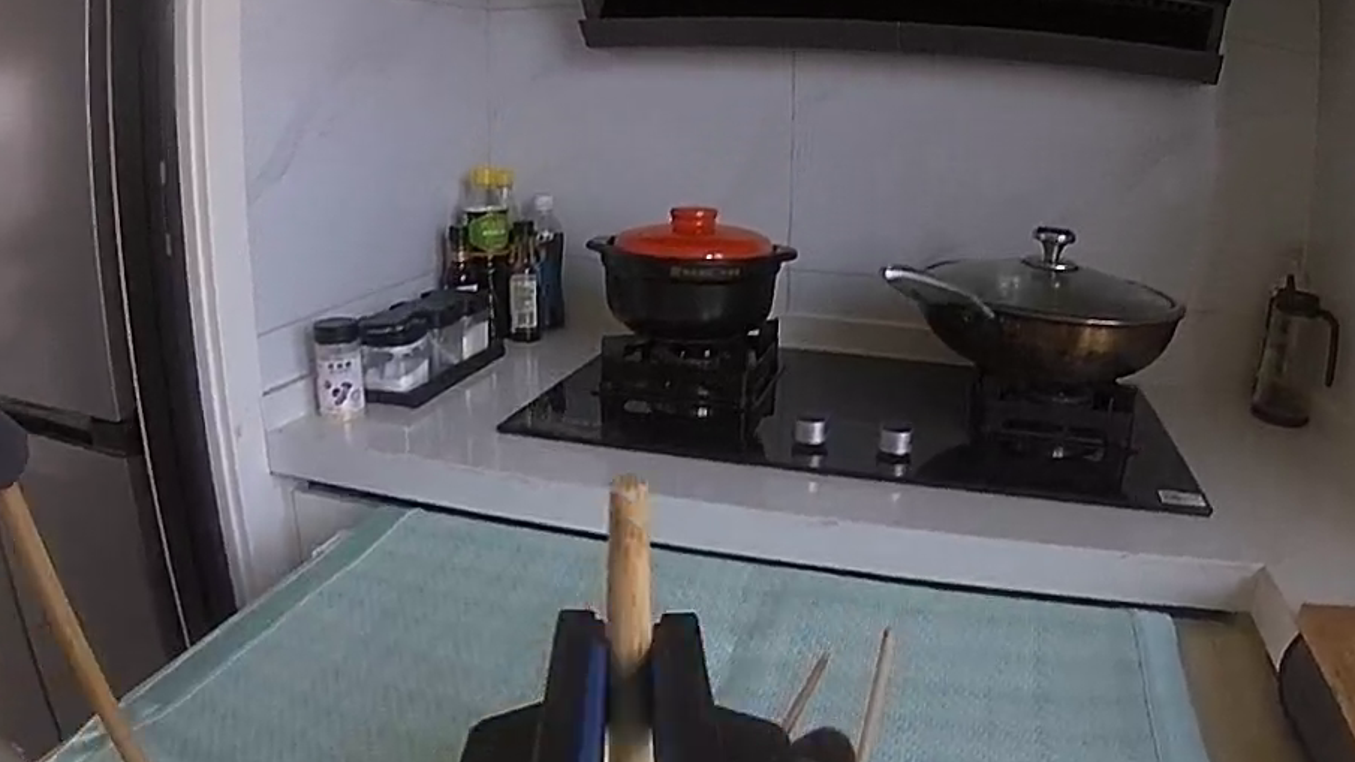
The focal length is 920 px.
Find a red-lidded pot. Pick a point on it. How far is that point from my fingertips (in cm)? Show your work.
Where the fingertips would meet: pixel (631, 646), depth ≈ 12.9 cm
Red-lidded pot: pixel (692, 270), depth ≈ 101.6 cm
Forward = object depth − fingertip depth = 101.6 − 12.9 = 88.7 cm
Right of the fingertips ≈ 7.5 cm
Down from the fingertips ≈ -17.2 cm
Total distance = √(forward² + right² + down²) = √(88.7² + 7.5² + (-17.2)²) = 90.7 cm
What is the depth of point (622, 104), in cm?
133.3
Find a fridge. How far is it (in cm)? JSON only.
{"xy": [8, 75], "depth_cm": 93.2}
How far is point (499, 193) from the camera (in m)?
1.335
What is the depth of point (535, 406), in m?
1.049
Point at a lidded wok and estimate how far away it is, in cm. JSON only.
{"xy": [1033, 307], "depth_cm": 85.5}
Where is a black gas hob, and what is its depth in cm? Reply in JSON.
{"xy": [863, 428], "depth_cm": 97.3}
